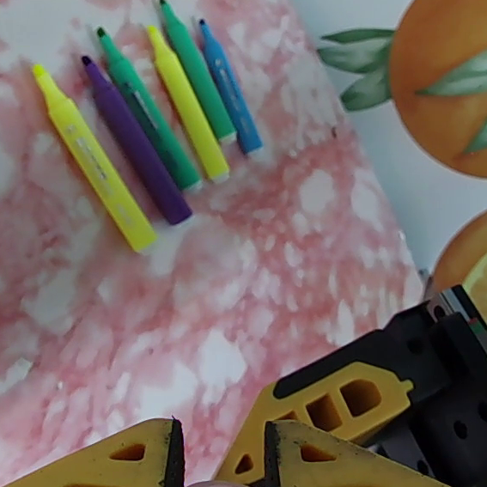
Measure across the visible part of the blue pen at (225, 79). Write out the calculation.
Physical span ≈ 11.5 cm
Opposite edges: (201, 19), (254, 151)
Apparent span = √((254 - 201)² + (151 - 19)²) = 142 px
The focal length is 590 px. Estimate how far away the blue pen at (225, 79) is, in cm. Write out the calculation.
Distance from the camera = focal length × physical span / apparent span = 590 × 11.5 / 142 = 47.8 cm
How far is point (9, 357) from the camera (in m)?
0.240
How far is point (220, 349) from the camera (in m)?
0.360
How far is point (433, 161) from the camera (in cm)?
71.1
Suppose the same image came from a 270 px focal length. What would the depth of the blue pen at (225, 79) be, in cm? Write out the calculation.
Distance from the camera = focal length × physical span / apparent span = 270 × 11.5 / 142 = 21.9 cm
